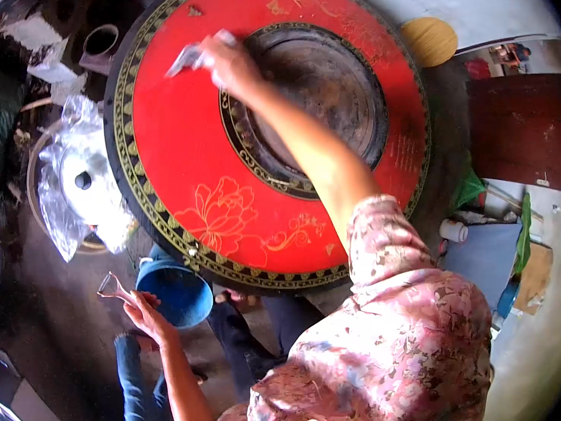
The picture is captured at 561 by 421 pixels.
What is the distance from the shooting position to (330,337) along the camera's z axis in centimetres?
24.5

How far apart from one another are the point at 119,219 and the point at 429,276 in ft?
2.267

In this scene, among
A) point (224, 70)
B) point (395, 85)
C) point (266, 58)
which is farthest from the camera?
point (395, 85)

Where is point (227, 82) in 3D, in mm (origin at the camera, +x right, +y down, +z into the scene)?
(-95, -243, 383)

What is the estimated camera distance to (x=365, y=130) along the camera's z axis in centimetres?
56.4

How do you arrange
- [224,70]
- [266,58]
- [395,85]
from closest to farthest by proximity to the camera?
1. [224,70]
2. [266,58]
3. [395,85]

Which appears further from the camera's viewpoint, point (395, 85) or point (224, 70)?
point (395, 85)

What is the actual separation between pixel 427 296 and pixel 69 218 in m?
0.827

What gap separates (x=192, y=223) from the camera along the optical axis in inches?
18.37

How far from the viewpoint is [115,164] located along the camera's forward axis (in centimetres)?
38.3

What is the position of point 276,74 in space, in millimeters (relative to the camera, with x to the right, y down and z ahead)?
(-2, -302, 457)

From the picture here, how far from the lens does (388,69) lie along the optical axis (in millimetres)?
562

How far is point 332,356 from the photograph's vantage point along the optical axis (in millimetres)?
223

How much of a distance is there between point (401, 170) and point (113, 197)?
0.844m

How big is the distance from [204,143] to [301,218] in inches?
10.78

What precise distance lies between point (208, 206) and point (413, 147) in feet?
2.110

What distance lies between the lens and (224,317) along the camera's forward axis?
1.182 meters

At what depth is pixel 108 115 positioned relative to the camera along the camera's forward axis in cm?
35.5

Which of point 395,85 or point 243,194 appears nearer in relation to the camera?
point 243,194

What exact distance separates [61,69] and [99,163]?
1.572 ft

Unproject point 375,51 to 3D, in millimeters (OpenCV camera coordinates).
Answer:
(302, -467, 533)

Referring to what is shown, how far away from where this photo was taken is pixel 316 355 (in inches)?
9.79
